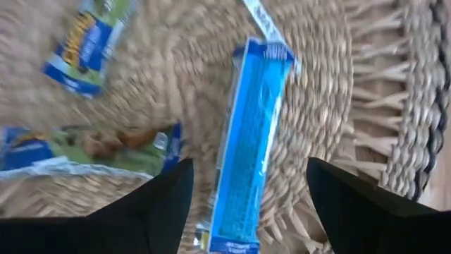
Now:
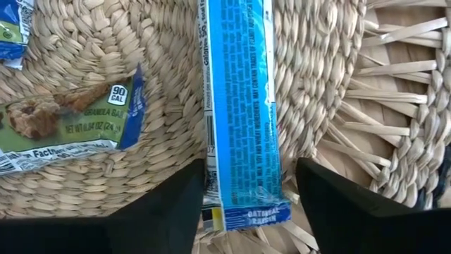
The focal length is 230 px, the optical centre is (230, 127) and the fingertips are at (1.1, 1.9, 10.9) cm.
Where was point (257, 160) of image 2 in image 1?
[243, 209]
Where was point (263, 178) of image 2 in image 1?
[244, 222]
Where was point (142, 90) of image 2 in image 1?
[178, 140]
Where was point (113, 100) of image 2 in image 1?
[157, 144]
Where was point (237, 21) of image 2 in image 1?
[254, 111]
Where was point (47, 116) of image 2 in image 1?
[109, 145]
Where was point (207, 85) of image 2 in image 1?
[222, 148]
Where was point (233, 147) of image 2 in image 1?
[229, 196]
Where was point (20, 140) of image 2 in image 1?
[84, 156]
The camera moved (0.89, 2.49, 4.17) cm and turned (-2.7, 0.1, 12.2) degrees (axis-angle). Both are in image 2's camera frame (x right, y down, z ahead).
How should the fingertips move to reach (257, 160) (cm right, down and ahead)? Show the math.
Match in image 1: (243, 209)
Lens distortion: small
With the camera's turn undone = (243, 209) rotated by (2.7, -0.1, -12.2) degrees = (258, 193)
Parallax in y = 193 - 160 = 33 px
Pixels from centre = 193 - 127 = 66 px
Depth = (focal length * move down - pixels from centre * move ahead) / parallax = (230 * 2.49 - 66 * 4.17) / 33 = (572.7 - 275.22) / 33 = 297.48 / 33 = 9.0 cm
Right of the camera = (x - centre x) * depth / focal length = (257 - 230) * 9.0 / 230 = 1.1 cm
Down from the camera = (y - centre y) * depth / focal length = (160 - 127) * 9.0 / 230 = 1.3 cm
Offset = (right, down, depth) - fingertips = (1.1, 1.3, 9.0) - (1.1, 1.9, 10.9) = (0.0, -0.6, -1.9) cm
Between the fingers? maybe
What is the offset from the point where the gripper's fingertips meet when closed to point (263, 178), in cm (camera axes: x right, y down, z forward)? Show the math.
Match in image 1: (244, 222)
Lens distortion: small
With the camera's turn undone = (244, 222) rotated by (2.7, -0.1, -12.2) degrees = (262, 205)
Parallax in y = 205 - 178 = 27 px
Pixels from centre = 205 - 127 = 78 px
Depth = (focal length * move down - pixels from centre * move ahead) / parallax = (230 * 2.49 - 78 * 4.17) / 27 = (572.7 - 325.26) / 27 = 247.44 / 27 = 9.2 cm
Right of the camera = (x - centre x) * depth / focal length = (263 - 230) * 9.2 / 230 = 1.3 cm
Down from the camera = (y - centre y) * depth / focal length = (178 - 127) * 9.2 / 230 = 2.0 cm
Offset = (right, down, depth) - fingertips = (1.3, 2.0, 9.2) - (1.1, 1.9, 10.9) = (0.2, 0.1, -1.7) cm
Between the fingers? yes
